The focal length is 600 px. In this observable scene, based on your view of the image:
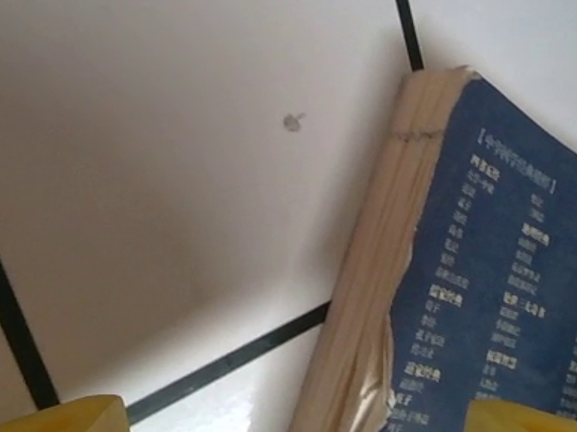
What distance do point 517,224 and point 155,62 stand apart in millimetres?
90

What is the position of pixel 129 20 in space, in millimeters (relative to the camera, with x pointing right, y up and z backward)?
(-28, 35, -106)

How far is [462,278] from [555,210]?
0.117ft

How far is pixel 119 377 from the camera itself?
109 mm

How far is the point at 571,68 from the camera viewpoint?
0.168 metres

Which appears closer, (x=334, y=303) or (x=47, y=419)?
(x=47, y=419)

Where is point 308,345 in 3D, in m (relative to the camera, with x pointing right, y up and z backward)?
(0.004, -0.028, -0.130)

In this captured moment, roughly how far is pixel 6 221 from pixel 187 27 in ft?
0.156

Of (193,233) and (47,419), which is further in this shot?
(193,233)

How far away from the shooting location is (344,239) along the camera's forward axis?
13.2 centimetres

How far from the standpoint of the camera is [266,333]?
124mm

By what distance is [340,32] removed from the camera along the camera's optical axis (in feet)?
0.420

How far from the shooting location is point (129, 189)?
0.108 metres

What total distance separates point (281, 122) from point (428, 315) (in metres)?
0.051

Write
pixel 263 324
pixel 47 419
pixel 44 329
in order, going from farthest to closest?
pixel 263 324, pixel 44 329, pixel 47 419

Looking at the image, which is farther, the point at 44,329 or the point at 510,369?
the point at 510,369

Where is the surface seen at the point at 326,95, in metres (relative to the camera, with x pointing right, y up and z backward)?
(0.008, 0.026, -0.127)

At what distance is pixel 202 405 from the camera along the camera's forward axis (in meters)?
0.118

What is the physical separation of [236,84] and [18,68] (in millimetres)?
40

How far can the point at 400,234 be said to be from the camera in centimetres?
12.5

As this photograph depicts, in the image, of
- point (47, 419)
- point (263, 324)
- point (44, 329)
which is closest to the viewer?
point (47, 419)

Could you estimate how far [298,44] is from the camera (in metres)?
0.123
